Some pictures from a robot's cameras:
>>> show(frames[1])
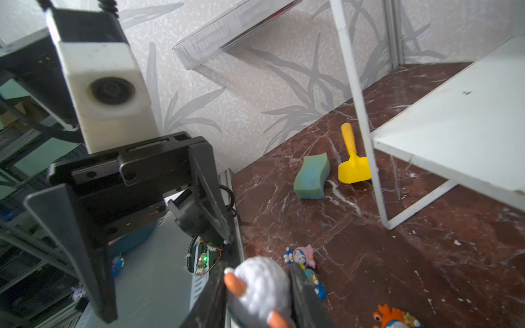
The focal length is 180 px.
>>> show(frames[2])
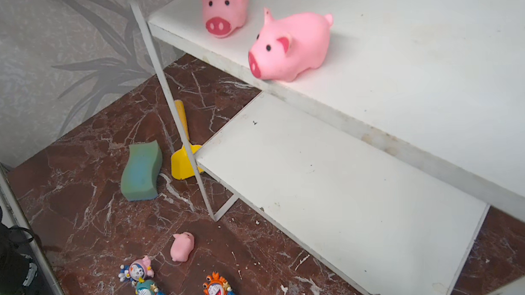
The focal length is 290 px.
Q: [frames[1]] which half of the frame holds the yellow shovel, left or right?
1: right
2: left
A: 1: right
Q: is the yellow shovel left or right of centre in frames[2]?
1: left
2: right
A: 1: left
